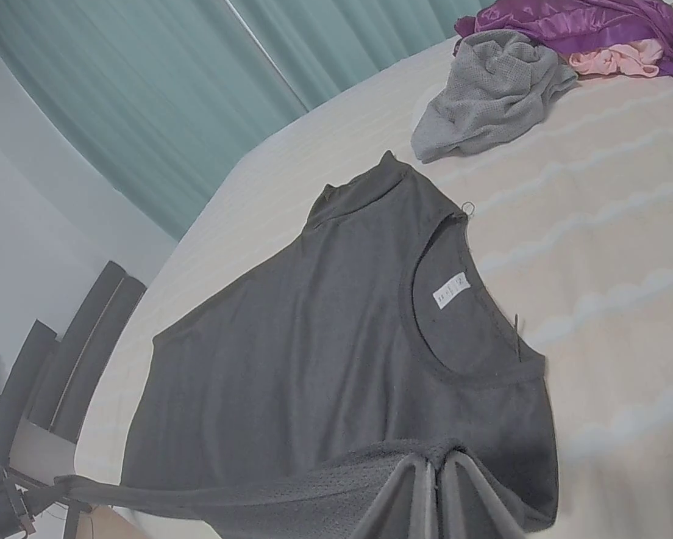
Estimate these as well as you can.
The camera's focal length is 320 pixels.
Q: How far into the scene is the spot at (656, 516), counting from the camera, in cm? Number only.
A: 6.9
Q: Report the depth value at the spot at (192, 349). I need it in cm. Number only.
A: 49.4
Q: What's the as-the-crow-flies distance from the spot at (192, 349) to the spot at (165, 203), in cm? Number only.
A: 226.1
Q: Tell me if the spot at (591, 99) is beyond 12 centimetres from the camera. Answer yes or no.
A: Yes
